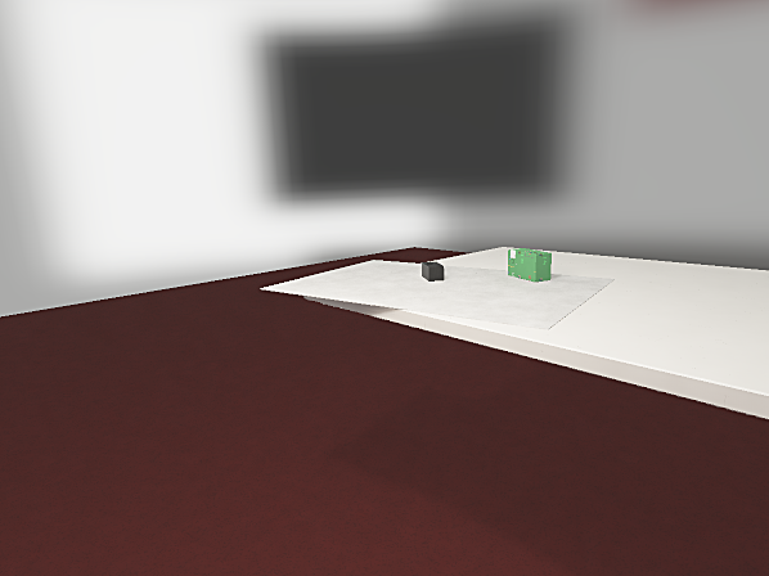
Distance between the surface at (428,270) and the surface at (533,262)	219 mm
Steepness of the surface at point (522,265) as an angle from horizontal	90°
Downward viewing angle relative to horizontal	12°
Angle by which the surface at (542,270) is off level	90°
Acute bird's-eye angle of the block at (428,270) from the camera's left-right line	81°
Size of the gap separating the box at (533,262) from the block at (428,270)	150 mm
